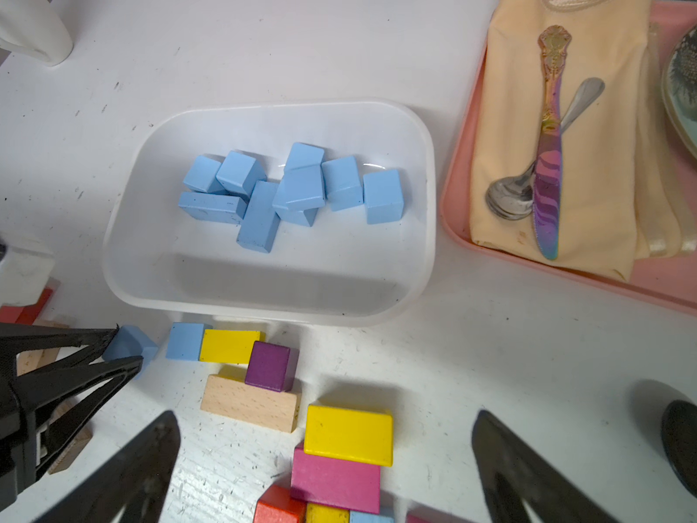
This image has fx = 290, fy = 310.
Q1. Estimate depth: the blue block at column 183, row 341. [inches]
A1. About 9.3 inches.

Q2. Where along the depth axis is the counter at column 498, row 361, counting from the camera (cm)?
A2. The camera is 22.7 centimeters from the counter at column 498, row 361.

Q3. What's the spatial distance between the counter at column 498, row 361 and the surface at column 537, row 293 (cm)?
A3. Roughly 5.9 centimeters in a straight line.

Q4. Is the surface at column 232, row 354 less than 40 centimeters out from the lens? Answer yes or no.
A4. yes

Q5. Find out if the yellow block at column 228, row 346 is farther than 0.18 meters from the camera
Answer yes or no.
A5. yes

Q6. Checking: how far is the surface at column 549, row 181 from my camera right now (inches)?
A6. Roughly 9.9 inches from the viewpoint.

